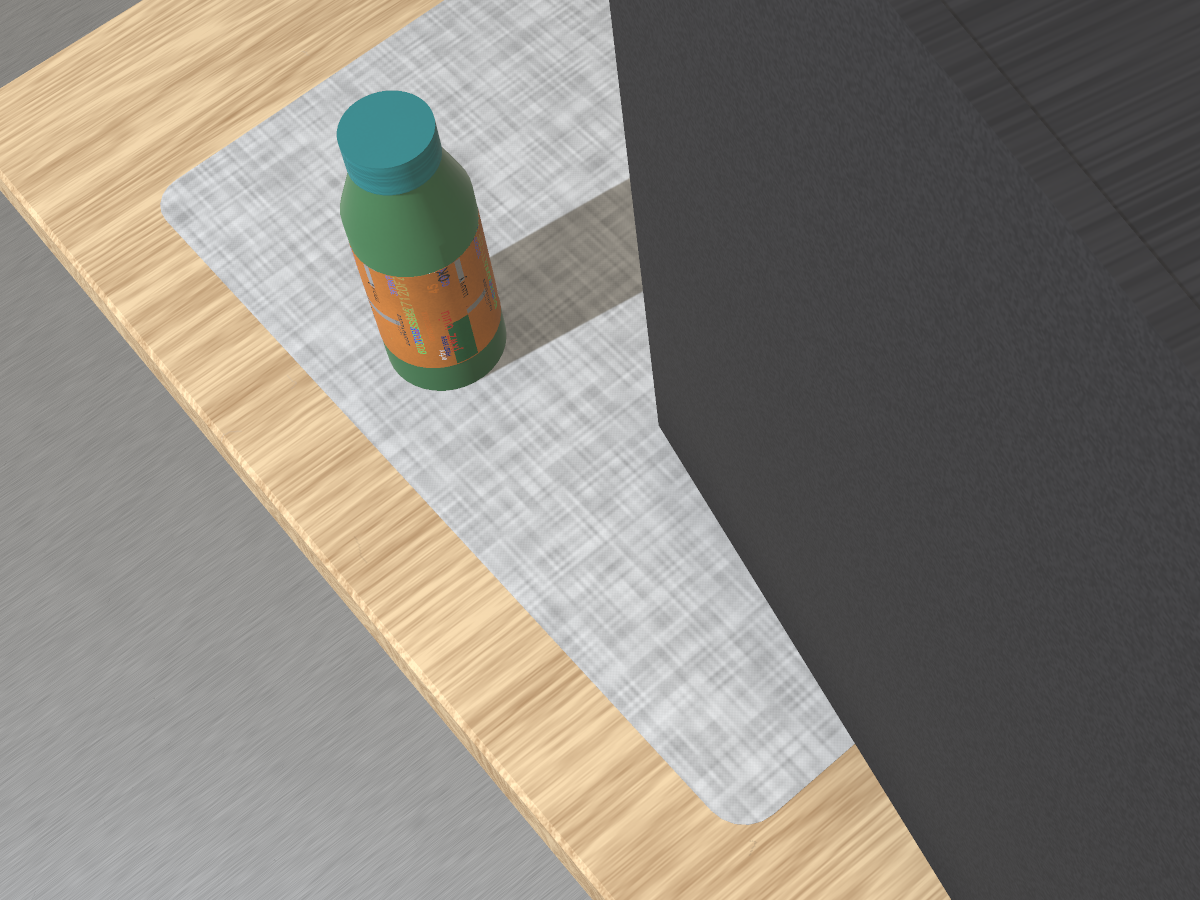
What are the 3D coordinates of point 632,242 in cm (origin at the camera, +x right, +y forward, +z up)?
(1.2, 67.0, 7.5)

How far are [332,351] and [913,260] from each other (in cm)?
35.1

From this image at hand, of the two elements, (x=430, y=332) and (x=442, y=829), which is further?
(x=442, y=829)

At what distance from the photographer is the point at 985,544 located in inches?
14.79

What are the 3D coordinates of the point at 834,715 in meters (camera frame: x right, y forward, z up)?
(0.073, 0.574, -0.082)

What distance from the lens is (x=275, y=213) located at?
691 millimetres

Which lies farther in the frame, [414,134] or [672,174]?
[414,134]

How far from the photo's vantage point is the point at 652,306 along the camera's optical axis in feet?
1.835

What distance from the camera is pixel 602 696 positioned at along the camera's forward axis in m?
0.584

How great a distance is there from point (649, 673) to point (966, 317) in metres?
0.277

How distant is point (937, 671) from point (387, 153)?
227mm

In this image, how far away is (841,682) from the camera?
54.9 centimetres

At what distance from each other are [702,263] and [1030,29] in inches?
7.55

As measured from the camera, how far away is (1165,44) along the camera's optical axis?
29.3 cm

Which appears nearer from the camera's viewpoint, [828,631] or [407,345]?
[828,631]

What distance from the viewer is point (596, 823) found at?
0.564m

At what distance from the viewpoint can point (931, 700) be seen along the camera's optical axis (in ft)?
1.528
